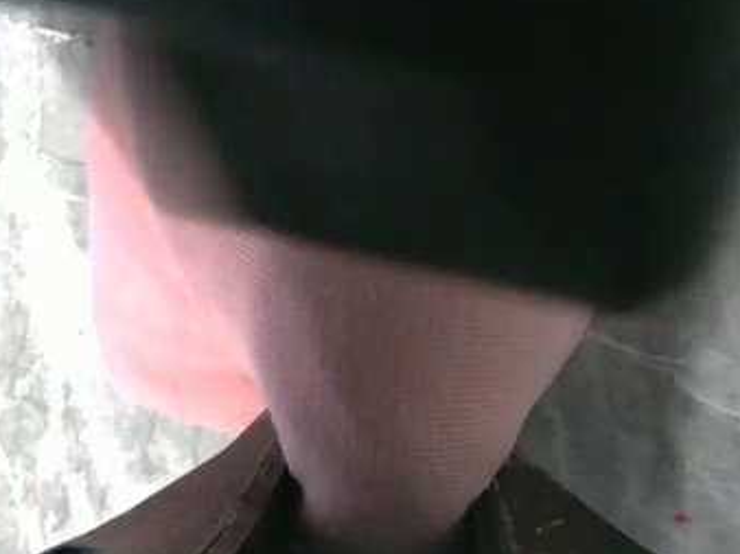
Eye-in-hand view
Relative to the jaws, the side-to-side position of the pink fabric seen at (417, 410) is 0.005 meters to the right.
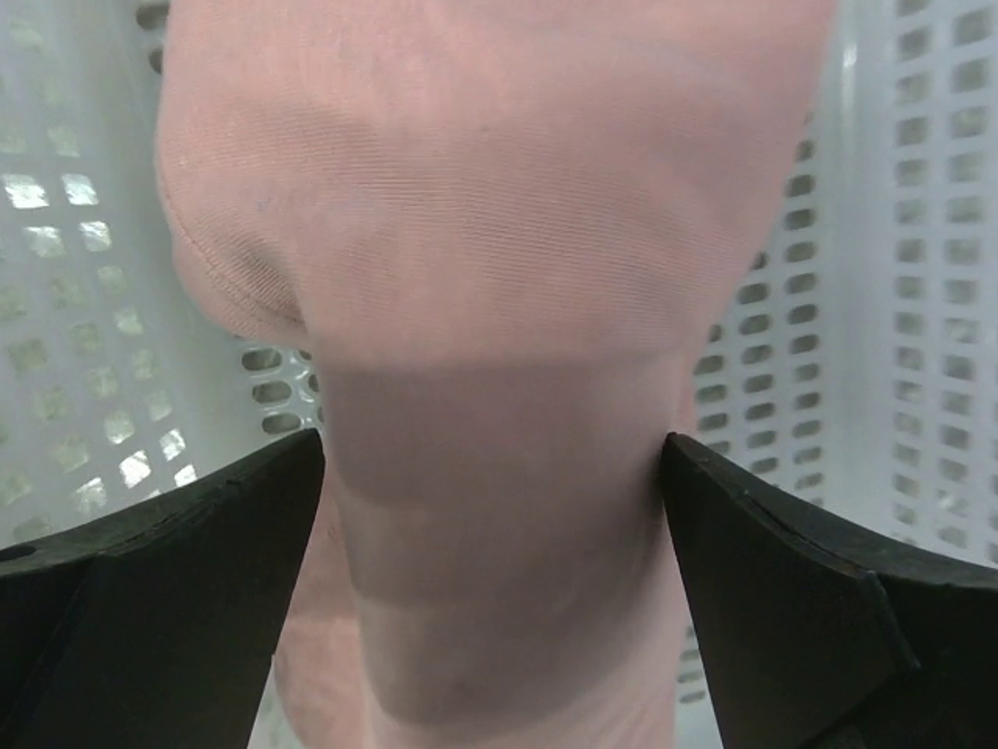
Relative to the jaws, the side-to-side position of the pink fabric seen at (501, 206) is 0.004 meters to the right.
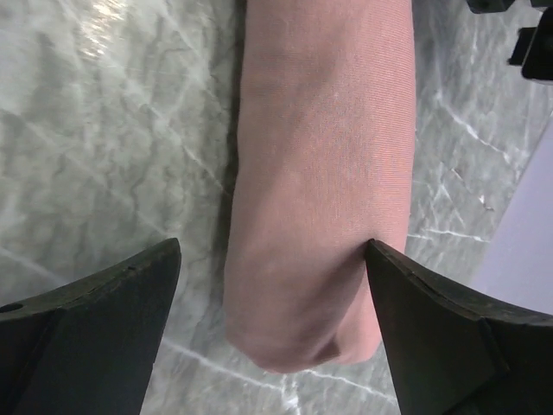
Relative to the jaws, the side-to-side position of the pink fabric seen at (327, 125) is 0.022 meters to the right.
